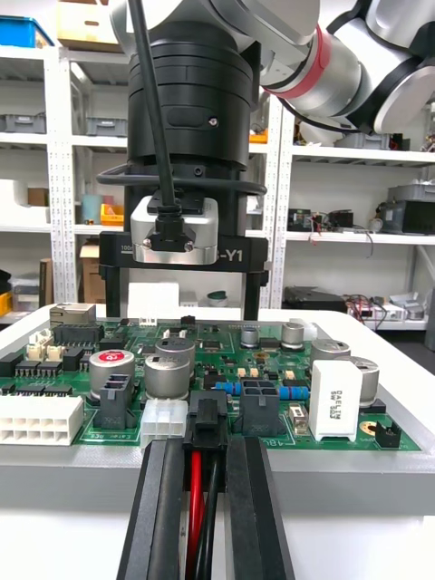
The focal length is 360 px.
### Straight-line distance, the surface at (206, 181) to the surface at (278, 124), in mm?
~2382 millimetres.

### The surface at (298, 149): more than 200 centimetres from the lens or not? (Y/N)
Y.

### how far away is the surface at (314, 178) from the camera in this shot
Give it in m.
~2.82 metres.

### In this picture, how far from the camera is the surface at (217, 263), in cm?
~22 centimetres.

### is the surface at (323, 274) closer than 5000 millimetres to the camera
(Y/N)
Y.

